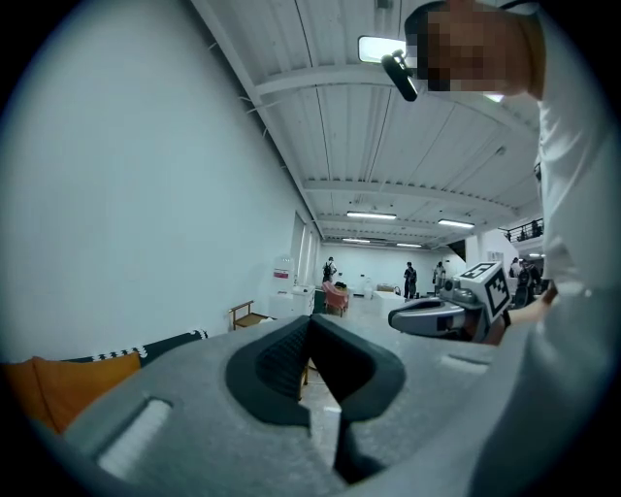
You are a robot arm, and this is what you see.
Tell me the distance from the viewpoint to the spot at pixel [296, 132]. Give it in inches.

Maybe 63.9 in.

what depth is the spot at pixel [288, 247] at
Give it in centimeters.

Estimated at 276.2 cm.

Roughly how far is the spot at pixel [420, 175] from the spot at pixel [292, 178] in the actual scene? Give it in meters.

Straight line: 2.302 m.

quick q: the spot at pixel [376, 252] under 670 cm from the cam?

Yes

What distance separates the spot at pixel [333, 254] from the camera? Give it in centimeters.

Looks like 514.3 cm.

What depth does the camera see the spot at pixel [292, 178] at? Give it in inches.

It's 104.5 in away.

